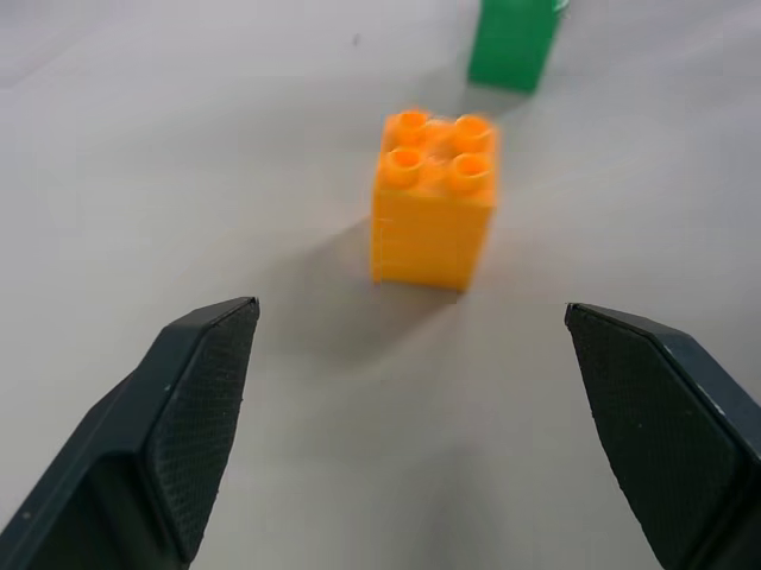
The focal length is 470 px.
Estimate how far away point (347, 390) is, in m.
0.122
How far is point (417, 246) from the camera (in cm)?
13.1
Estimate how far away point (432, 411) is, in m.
0.118
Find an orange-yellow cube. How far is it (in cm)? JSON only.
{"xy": [434, 192], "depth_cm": 11.7}
